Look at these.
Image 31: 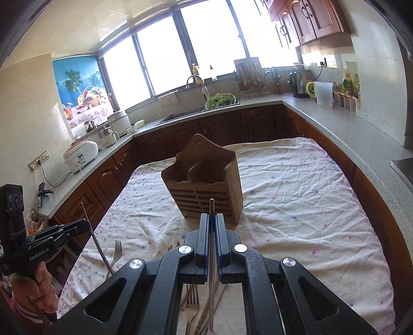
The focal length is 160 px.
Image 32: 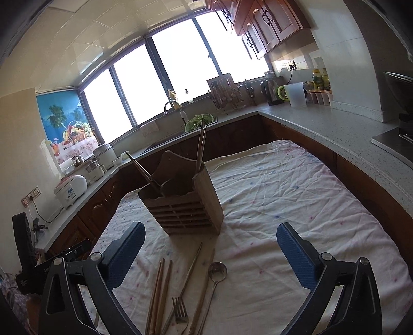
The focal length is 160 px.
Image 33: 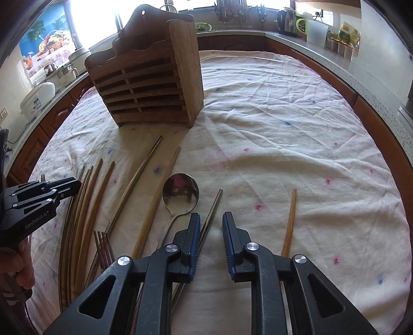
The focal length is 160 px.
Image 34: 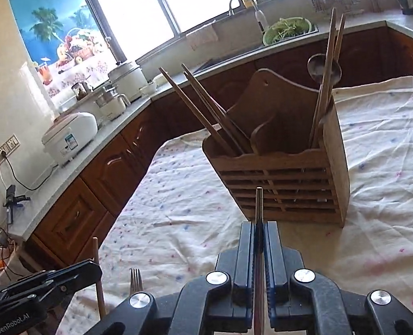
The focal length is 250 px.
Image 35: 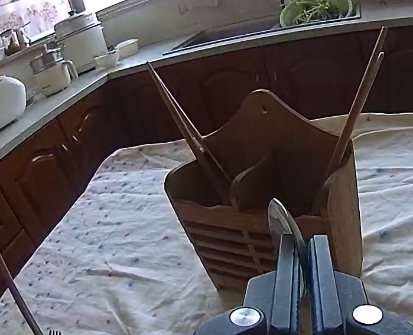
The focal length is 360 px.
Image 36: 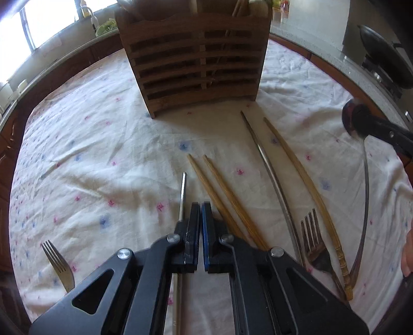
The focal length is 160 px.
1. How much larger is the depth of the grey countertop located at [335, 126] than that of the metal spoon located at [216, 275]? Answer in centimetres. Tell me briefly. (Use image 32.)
Roughly 18.2 centimetres.
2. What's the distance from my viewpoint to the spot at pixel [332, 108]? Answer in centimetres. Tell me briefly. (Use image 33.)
19.6 centimetres, roughly.
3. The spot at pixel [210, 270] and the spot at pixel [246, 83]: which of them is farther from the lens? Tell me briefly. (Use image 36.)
The spot at pixel [246, 83] is the more distant one.
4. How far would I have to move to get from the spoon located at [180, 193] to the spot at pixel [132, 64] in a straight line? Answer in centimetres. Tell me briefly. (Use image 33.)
15.4 centimetres
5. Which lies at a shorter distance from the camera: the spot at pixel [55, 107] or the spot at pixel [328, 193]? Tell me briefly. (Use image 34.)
Closer: the spot at pixel [328, 193]
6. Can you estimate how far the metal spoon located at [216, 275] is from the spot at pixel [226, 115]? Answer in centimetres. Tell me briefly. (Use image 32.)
Roughly 144.3 centimetres.
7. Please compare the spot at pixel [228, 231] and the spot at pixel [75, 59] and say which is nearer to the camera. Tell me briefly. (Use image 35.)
Closer: the spot at pixel [228, 231]
